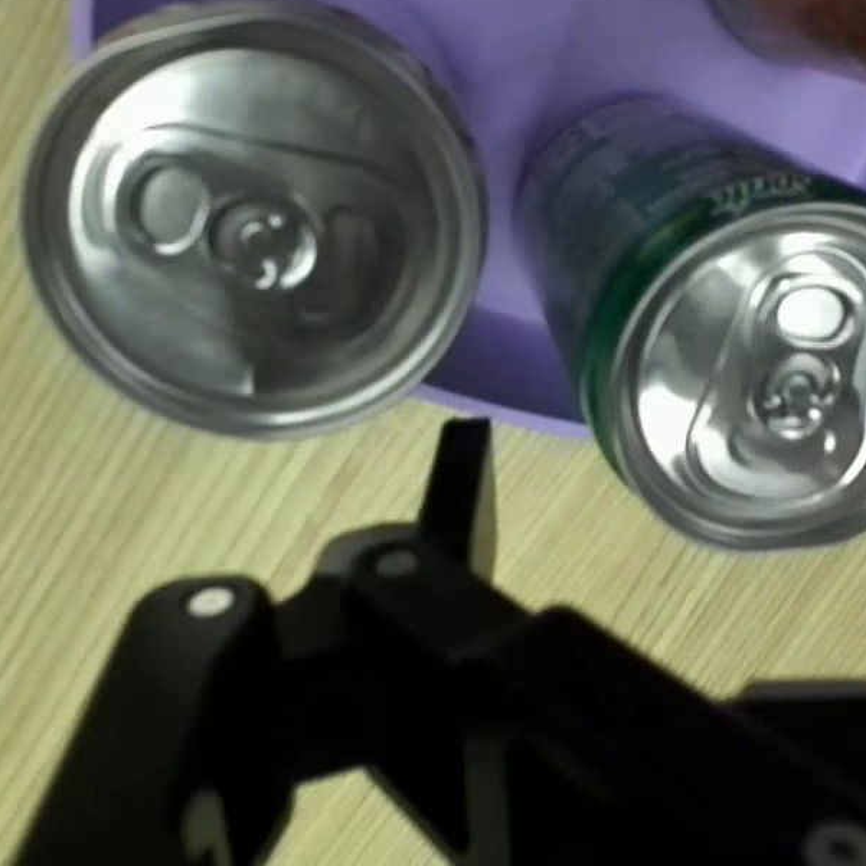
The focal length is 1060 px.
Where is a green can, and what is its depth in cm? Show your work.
Pixel: (752, 306)
Endpoints: (606, 456), (847, 186)
Apparent size = sqrt((847 - 606)^2 + (456 - 186)^2) = 362 px
True size: about 5.0 cm
Depth = focal length * true size / apparent size = 1060 * 5.0 / 362 = 14.6 cm
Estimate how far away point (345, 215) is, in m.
0.127
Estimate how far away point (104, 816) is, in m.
0.082
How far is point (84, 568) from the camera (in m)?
0.258
